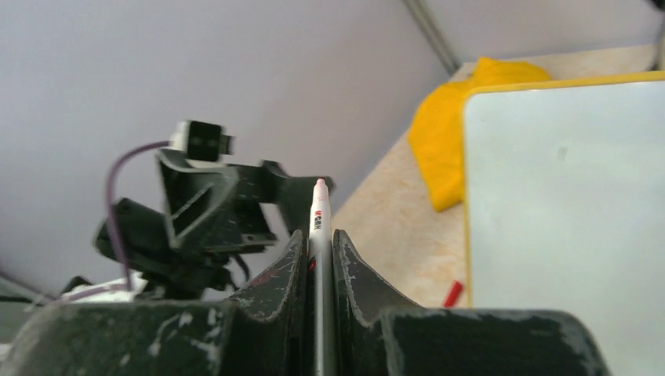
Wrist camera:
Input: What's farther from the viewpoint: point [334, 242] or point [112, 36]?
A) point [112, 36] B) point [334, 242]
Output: A
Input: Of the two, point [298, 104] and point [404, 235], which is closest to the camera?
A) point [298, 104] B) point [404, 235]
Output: B
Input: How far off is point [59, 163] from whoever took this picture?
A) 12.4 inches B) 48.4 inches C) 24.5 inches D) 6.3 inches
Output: C
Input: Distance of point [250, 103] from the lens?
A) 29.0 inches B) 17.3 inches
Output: A
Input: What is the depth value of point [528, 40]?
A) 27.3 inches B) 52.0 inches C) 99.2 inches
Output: A
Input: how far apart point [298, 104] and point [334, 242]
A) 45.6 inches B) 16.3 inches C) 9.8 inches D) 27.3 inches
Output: D
